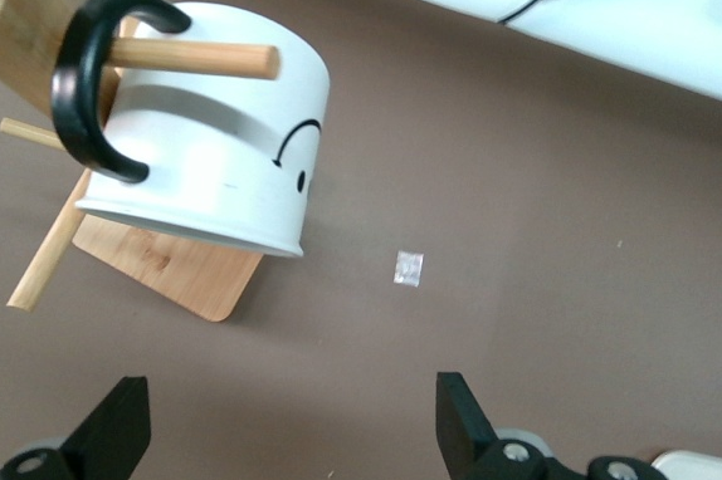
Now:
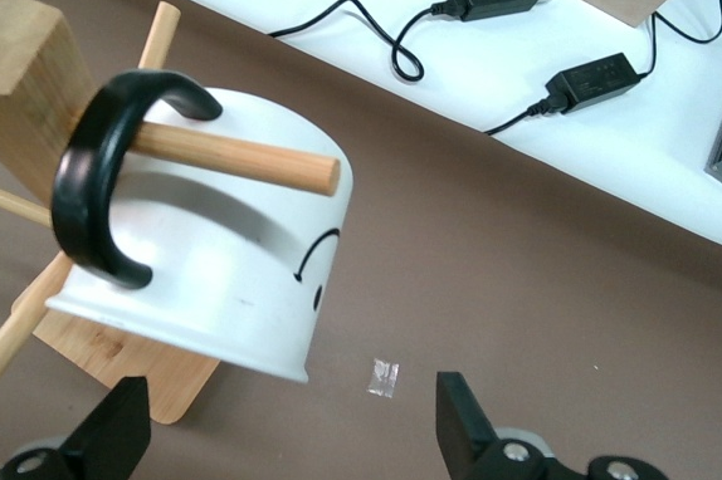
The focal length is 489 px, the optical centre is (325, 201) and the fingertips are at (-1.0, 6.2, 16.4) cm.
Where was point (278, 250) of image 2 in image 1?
[255, 140]
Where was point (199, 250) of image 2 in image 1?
[187, 146]
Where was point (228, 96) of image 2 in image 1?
[201, 8]
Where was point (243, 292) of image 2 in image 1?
[227, 177]
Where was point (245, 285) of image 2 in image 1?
[229, 172]
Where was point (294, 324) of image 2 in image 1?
[279, 203]
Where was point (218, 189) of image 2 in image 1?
[196, 92]
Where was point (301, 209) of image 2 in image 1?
[273, 103]
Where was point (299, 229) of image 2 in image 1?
[273, 120]
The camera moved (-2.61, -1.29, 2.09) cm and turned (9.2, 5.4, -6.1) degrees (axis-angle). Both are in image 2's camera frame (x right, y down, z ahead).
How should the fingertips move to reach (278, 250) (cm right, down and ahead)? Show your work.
Same point in image 1: (255, 140)
Lens distortion: small
With the camera's turn undone = (255, 140) rotated by (-9.2, -5.4, 6.1) degrees = (211, 209)
Shift in x = 211 − 278 = -67 px
Pixels from centre = 211 − 325 = -114 px
Depth = (focal length × move right − pixels from centre × move ahead) ÷ shift = (489 × (-2.61) − (-114) × 2.09) ÷ (-67) = (-1276.29 − (-238.26)) ÷ (-67) = -1038.03 ÷ (-67) = 15.5 cm
Right of the camera = (x − centre x) × depth ÷ focal length = (278 − 325) × 15.5 ÷ 489 = -1.5 cm
Down from the camera = (y − centre y) × depth ÷ focal length = (250 − 201) × 15.5 ÷ 489 = 1.6 cm
From the fingertips = (right, down, depth) − fingertips = (-1.5, 1.6, 15.5) − (-1.0, 6.2, 16.4) = (-0.5, -4.6, -0.9) cm
Between the fingers? no
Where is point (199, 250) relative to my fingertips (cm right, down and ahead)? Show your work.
Same point in image 1: (187, 146)
Lens distortion: small
With the camera's turn undone = (187, 146) rotated by (-9.2, -5.4, 6.1) degrees = (140, 207)
Shift in x = 140 − 199 = -59 px
Pixels from centre = 140 − 325 = -185 px
Depth = (focal length × move right − pixels from centre × move ahead) ÷ shift = (489 × (-2.61) − (-185) × 2.09) ÷ (-59) = (-1276.29 − (-386.65)) ÷ (-59) = -889.64 ÷ (-59) = 15.1 cm
Right of the camera = (x − centre x) × depth ÷ focal length = (199 − 325) × 15.1 ÷ 489 = -3.9 cm
Down from the camera = (y − centre y) × depth ÷ focal length = (250 − 201) × 15.1 ÷ 489 = 1.5 cm
From the fingertips = (right, down, depth) − fingertips = (-3.9, 1.5, 15.1) − (-1.0, 6.2, 16.4) = (-2.9, -4.7, -1.3) cm
Between the fingers? no
